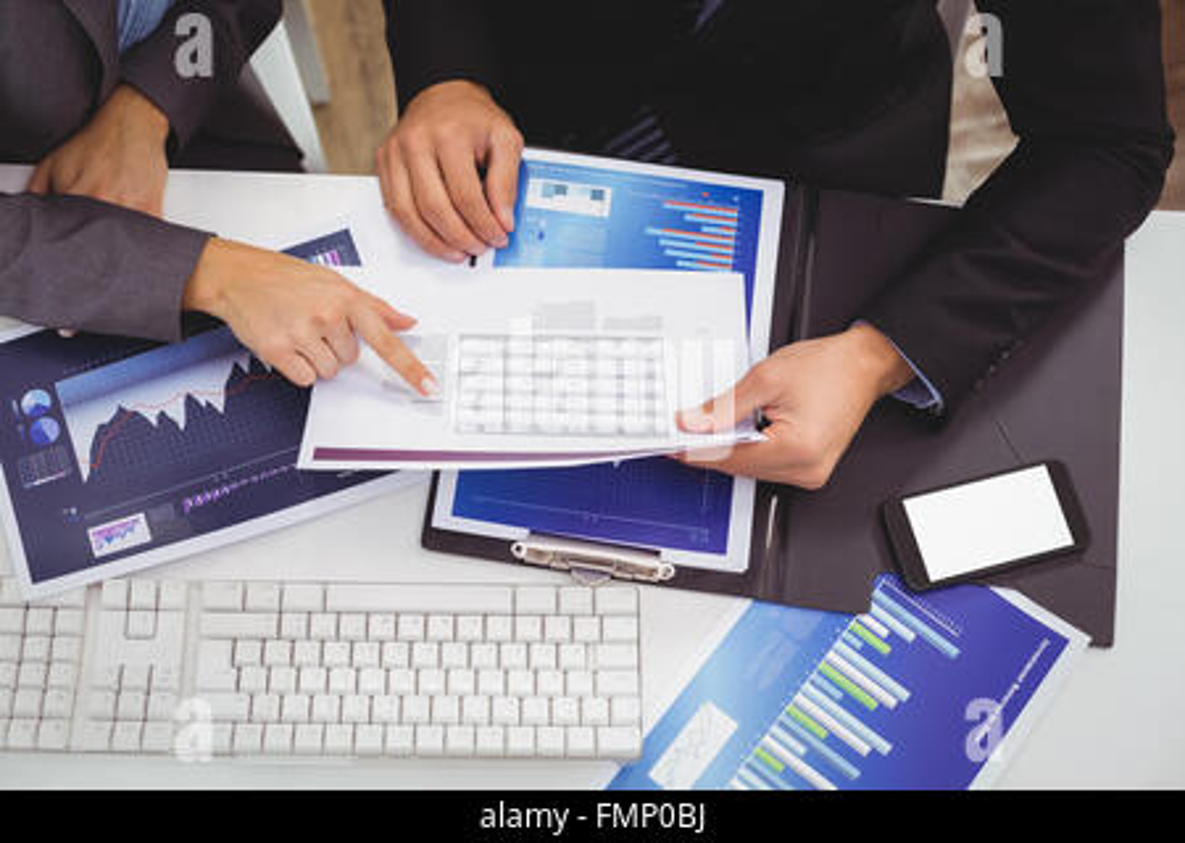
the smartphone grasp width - 60 mm
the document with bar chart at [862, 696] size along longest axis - 296 mm
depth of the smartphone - 765 mm
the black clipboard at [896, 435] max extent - 452 mm
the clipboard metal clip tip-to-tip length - 99 mm
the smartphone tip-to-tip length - 120 mm
